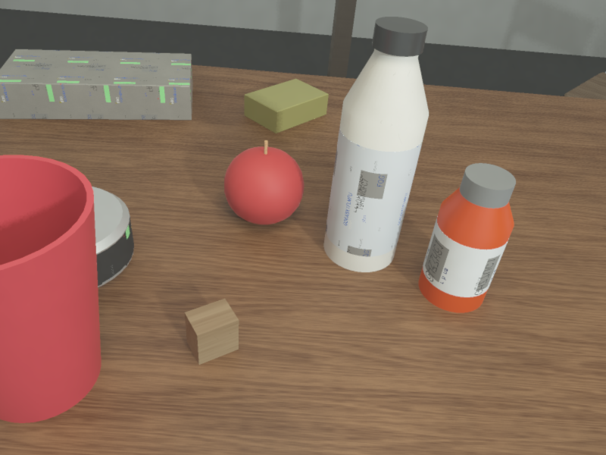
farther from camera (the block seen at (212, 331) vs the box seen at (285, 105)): the box
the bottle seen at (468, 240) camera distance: 31.9 cm
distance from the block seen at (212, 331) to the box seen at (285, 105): 30.2 cm
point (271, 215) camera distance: 38.8 cm
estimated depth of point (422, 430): 28.3 cm
